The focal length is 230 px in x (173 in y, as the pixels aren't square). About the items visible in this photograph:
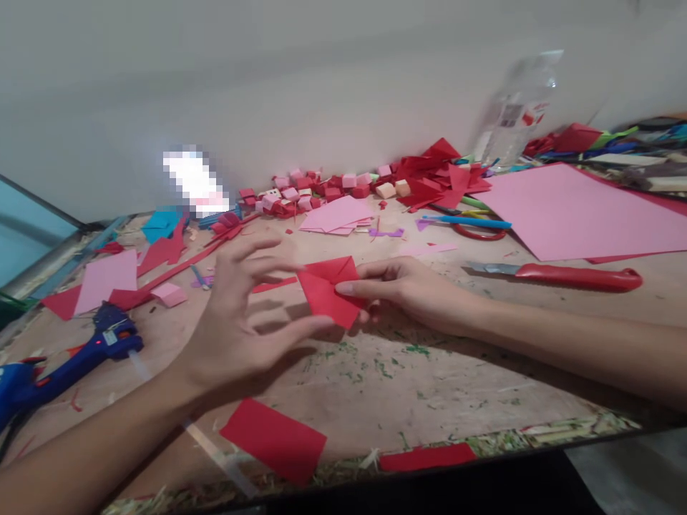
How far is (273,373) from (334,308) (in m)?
0.11

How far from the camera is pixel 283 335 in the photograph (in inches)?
6.49

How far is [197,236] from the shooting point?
430 mm

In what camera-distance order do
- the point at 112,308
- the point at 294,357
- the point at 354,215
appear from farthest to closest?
the point at 354,215 → the point at 112,308 → the point at 294,357

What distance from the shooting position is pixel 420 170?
480 millimetres

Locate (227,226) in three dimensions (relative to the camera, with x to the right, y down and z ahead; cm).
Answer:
(-23.0, -8.1, 43.4)

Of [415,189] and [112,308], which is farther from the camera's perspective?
[415,189]

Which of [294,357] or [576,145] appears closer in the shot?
[294,357]

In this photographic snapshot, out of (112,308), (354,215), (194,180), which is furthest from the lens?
(194,180)

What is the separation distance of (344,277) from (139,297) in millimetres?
306

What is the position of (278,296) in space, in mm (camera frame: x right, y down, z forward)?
(-87, 69, 295)

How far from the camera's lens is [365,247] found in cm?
35.7

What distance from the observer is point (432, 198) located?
0.43 metres

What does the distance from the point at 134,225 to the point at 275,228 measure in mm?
377

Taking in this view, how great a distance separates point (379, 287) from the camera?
7.95 inches

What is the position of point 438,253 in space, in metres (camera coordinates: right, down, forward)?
(0.135, -0.008, 0.331)

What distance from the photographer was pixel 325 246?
1.211ft

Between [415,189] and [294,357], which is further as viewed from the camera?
[415,189]

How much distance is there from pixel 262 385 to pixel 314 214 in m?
0.36

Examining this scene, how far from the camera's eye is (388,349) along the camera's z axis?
0.753 ft

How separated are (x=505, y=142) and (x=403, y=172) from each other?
0.20 meters

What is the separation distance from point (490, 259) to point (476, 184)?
9.43 inches

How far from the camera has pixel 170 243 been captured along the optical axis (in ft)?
1.37
